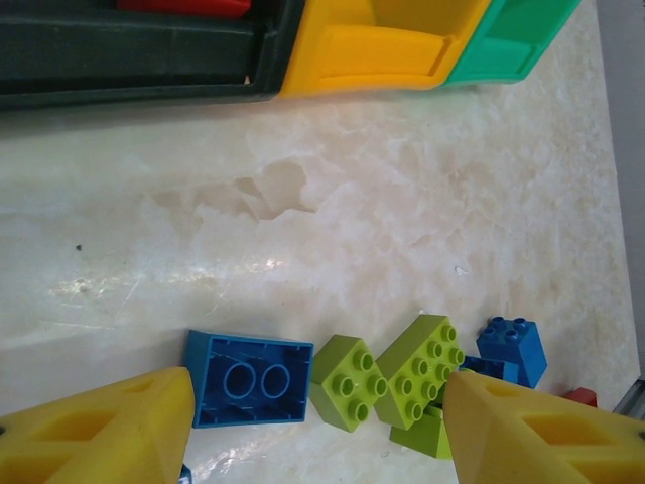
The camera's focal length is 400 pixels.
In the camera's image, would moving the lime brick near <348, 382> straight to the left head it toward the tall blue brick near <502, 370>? no
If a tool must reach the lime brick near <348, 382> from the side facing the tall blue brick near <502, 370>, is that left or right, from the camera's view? right
